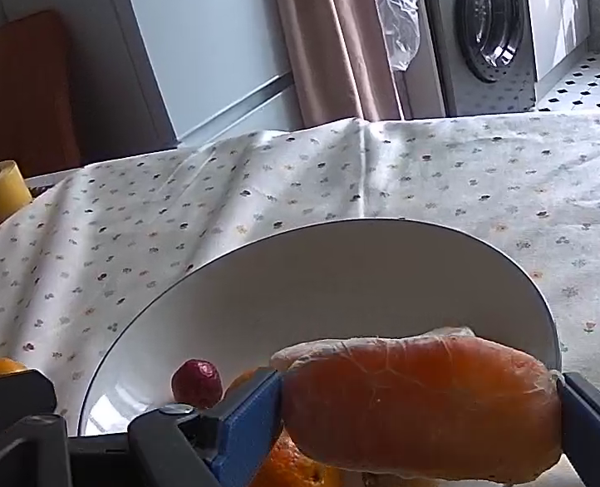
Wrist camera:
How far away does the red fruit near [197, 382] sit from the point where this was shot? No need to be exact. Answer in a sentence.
The red fruit near [197, 382] sits 28 centimeters from the camera.
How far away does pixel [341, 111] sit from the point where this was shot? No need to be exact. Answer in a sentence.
Pixel [341, 111] sits 131 centimeters from the camera.
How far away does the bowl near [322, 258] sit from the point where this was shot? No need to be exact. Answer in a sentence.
The bowl near [322, 258] sits 32 centimeters from the camera.
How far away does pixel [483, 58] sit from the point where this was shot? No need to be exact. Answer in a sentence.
Pixel [483, 58] sits 177 centimeters from the camera.
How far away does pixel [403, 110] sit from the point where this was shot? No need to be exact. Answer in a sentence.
Pixel [403, 110] sits 156 centimeters from the camera.
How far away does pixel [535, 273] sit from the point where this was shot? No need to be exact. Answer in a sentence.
Pixel [535, 273] sits 31 centimeters from the camera.
